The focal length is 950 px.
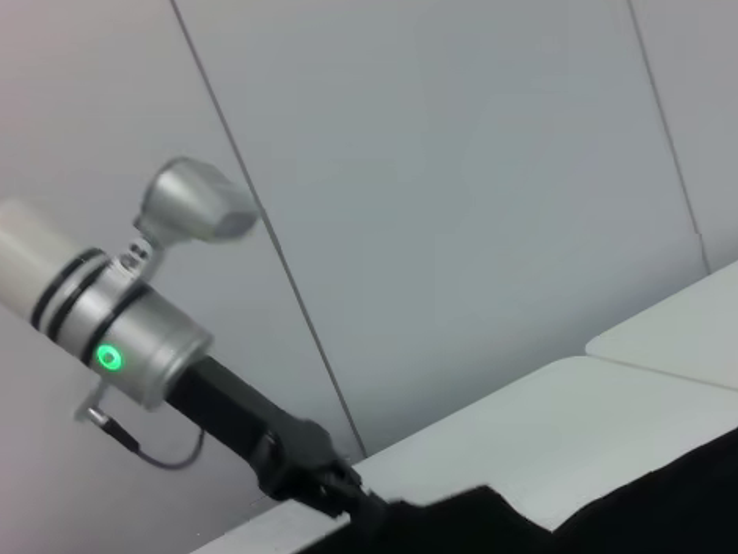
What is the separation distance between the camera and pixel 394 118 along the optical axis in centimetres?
81.9

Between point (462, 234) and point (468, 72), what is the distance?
141 mm

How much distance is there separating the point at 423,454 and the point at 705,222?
1.231 feet

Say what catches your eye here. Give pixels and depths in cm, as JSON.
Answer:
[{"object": "pale wall", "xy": [526, 168], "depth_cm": 85.9}]

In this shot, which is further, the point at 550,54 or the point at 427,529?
the point at 550,54

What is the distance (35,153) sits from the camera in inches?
29.27

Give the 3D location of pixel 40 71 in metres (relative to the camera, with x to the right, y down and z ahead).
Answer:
(-0.245, -0.153, 0.734)

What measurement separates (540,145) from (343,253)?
206 millimetres

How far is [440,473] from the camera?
0.721 meters

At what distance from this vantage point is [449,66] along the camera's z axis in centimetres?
82.3

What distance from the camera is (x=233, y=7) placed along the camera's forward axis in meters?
0.765

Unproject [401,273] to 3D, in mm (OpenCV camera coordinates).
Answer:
(29, -3, 846)

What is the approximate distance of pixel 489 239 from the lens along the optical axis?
86.2 centimetres

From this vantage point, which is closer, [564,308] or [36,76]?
[36,76]

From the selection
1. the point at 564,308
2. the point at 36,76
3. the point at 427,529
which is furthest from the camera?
the point at 564,308

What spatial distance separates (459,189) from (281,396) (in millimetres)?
241

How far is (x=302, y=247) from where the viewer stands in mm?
818

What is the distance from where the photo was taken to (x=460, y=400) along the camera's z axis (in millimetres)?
879
